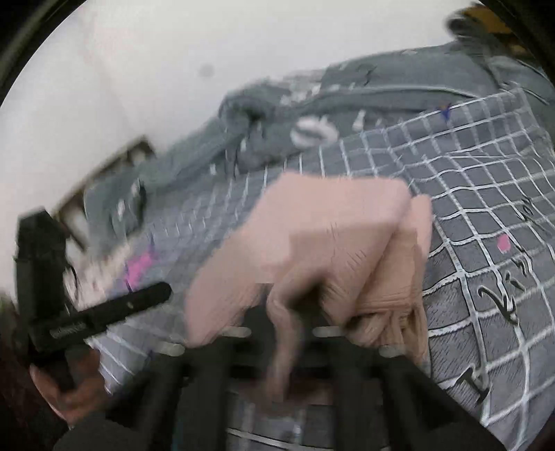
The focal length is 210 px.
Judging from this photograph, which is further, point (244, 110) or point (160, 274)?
point (244, 110)

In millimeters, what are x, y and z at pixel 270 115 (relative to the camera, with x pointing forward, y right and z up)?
(419, -24, 269)

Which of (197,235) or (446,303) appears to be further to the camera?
(197,235)

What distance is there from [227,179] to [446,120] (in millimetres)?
487

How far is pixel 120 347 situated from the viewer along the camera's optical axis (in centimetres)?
23.7

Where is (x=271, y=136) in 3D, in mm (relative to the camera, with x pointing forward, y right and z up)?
(414, -21, 210)

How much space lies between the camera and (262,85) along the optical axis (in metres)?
0.445

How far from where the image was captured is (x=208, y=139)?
507 millimetres

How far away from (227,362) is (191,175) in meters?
0.552

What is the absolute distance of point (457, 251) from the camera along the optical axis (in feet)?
0.447

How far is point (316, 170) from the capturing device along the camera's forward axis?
34.8cm

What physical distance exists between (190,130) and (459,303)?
3.814ft

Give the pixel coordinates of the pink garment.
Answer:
[330, 236]

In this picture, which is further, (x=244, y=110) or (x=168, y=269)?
(x=244, y=110)

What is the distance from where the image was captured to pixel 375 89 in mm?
301

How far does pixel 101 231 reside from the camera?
63.7 centimetres

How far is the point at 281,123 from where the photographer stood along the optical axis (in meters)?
0.408

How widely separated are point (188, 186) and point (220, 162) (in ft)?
0.395
